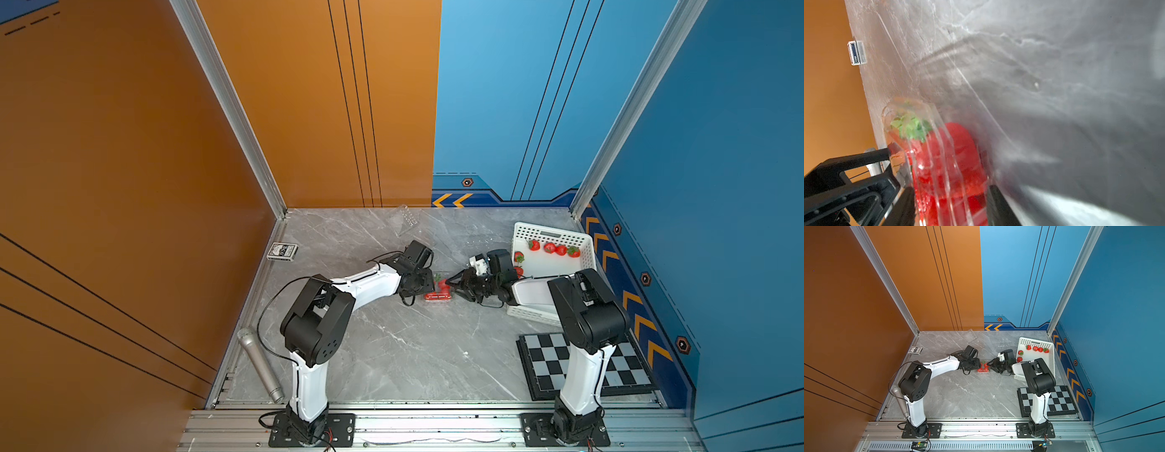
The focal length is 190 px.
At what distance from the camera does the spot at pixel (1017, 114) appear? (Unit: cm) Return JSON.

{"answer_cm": 8.8}

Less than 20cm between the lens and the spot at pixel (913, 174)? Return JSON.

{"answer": true}

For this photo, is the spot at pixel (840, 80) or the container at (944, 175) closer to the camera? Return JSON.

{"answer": "container at (944, 175)"}

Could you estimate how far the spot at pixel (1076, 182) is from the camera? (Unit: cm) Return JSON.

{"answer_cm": 7.7}

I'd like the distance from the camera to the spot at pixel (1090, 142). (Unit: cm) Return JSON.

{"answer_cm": 6.9}

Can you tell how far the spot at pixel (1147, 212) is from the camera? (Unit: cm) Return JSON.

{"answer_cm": 6.4}

